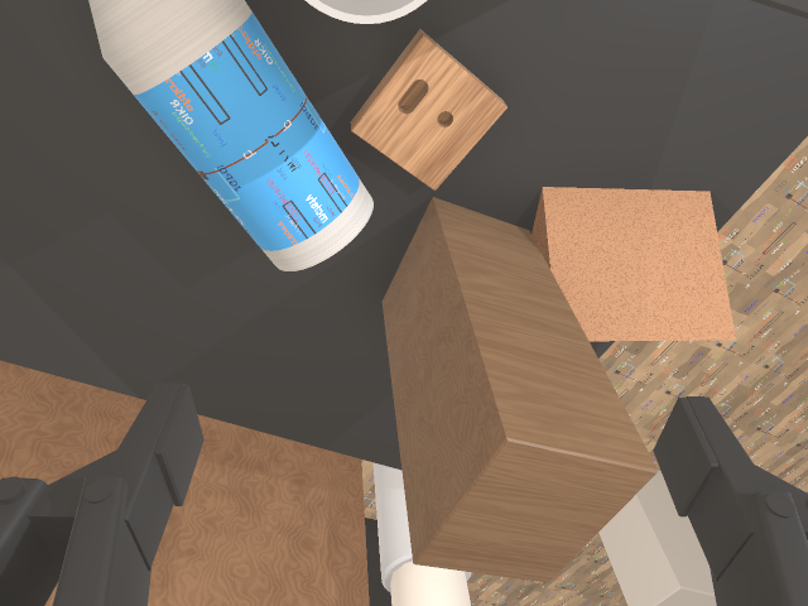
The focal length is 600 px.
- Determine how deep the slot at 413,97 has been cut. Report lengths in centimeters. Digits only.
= 1.3
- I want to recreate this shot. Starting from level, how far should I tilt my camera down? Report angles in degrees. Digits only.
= 53
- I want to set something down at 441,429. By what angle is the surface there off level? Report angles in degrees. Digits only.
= 90
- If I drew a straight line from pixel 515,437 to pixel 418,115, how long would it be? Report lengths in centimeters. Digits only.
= 18.3
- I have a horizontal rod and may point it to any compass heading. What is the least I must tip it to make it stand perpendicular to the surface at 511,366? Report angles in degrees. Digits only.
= 0
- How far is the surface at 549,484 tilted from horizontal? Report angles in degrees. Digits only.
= 0
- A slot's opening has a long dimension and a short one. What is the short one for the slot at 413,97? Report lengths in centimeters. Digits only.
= 0.9
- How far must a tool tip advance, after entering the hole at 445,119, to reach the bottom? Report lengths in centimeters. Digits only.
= 1.0
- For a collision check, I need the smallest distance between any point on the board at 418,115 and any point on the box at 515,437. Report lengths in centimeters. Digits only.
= 1.0
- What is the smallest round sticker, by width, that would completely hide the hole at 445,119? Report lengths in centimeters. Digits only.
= 0.9
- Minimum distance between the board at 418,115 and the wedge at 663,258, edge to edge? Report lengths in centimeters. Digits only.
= 5.8
